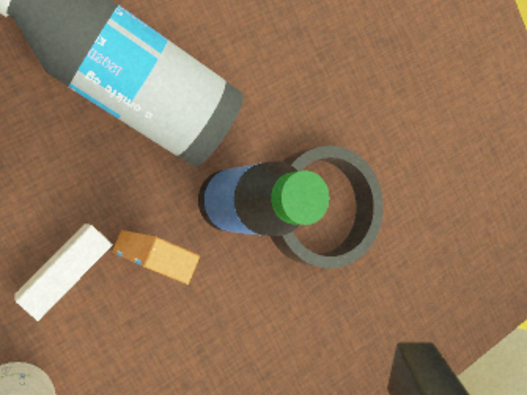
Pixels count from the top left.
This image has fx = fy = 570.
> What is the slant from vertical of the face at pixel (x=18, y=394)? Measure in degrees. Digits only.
0
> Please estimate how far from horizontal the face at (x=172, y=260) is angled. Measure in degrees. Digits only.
0
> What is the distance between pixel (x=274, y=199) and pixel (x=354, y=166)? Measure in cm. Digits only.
14.6
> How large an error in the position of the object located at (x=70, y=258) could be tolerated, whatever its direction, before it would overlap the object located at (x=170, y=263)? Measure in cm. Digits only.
0.8
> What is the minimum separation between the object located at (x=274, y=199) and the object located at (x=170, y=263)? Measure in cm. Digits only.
4.1
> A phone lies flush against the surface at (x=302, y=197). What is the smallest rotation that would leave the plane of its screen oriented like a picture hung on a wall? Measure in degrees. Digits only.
90
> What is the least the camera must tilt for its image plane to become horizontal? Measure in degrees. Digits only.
25
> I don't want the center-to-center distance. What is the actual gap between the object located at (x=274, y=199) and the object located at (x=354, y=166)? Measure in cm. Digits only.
0.7
